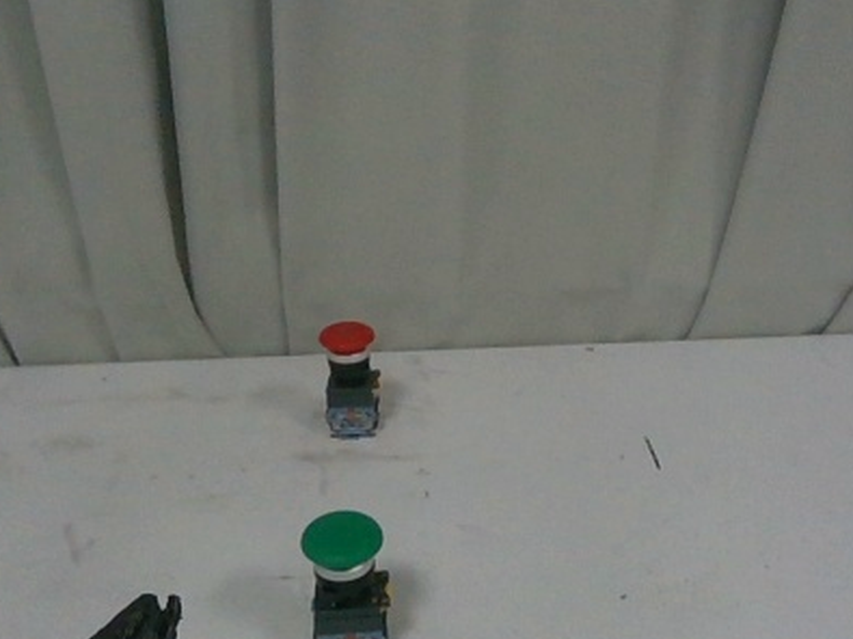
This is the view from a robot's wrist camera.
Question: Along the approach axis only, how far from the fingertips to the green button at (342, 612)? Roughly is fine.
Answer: 0.23 meters

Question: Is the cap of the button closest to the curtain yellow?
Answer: No, it is red.

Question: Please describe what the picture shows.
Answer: Two push buttons, one with a red cap and one with a green cap, stand on a white surface in front of a pale grey curtain, with part of a dark object visible at the lower left edge.

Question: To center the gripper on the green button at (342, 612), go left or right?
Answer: left

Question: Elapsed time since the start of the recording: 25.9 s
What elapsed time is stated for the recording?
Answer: 25.9 s

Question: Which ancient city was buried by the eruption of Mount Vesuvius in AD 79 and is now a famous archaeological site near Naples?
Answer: Pompeii

